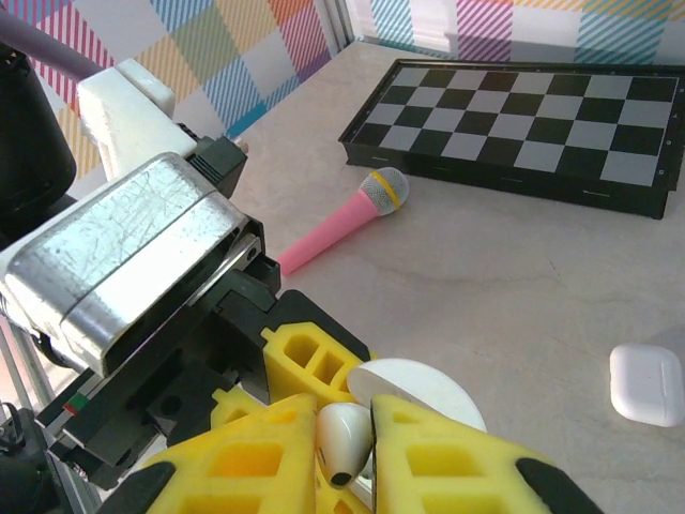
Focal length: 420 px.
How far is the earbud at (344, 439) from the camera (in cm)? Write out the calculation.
True span ≈ 1.6 cm
Edge pixels: (344, 403), (344, 486)
Apparent span = 486 - 403 = 83 px
Distance from the camera = focal length × true span / apparent span = 420 × 1.6 / 83 = 8.1 cm
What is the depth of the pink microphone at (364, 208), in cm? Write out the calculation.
True span ≈ 15.4 cm
Edge pixels: (302, 266), (402, 174)
Apparent span = √((402 - 302)² + (266 - 174)²) = 136 px
Distance from the camera = focal length × true span / apparent span = 420 × 15.4 / 136 = 47.6 cm
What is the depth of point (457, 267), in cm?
43.2
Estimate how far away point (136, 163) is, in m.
0.10
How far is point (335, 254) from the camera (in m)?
0.49
